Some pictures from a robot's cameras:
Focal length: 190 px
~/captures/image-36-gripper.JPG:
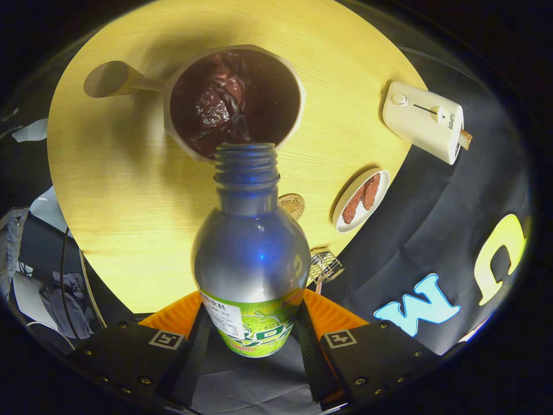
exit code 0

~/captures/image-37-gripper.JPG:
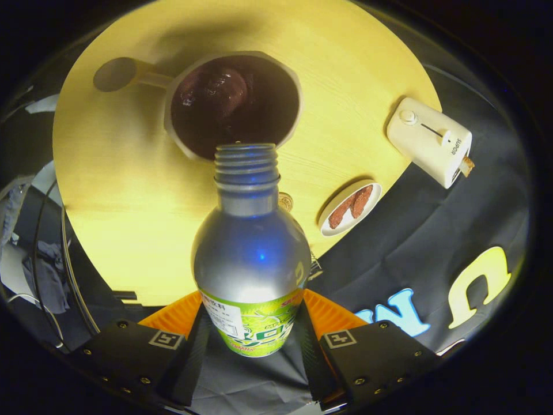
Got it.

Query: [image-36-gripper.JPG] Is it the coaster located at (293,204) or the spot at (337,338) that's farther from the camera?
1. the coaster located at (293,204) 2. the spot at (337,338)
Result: 1. the coaster located at (293,204)
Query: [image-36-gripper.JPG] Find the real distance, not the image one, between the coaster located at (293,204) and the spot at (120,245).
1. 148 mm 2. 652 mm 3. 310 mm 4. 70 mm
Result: 3. 310 mm
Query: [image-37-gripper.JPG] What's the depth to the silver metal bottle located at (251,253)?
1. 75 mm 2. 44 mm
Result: 1. 75 mm
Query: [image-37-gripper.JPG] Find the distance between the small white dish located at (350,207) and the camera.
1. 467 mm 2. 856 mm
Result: 1. 467 mm
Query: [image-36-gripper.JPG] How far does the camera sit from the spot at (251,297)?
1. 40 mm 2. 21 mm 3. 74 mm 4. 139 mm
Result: 3. 74 mm
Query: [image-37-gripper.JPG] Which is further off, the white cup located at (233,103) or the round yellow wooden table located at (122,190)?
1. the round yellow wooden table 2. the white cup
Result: 1. the round yellow wooden table
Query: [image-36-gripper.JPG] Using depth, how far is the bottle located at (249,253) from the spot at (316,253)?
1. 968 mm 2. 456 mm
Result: 2. 456 mm
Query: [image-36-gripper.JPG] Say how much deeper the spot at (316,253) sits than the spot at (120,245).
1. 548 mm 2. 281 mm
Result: 2. 281 mm
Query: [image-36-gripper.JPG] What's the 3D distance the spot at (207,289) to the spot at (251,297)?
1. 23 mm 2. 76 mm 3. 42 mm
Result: 1. 23 mm
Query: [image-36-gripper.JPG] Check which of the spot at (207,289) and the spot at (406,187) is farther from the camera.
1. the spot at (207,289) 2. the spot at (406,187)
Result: 2. the spot at (406,187)
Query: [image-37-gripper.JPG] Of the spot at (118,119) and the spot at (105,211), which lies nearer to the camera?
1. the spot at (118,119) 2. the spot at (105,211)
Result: 1. the spot at (118,119)
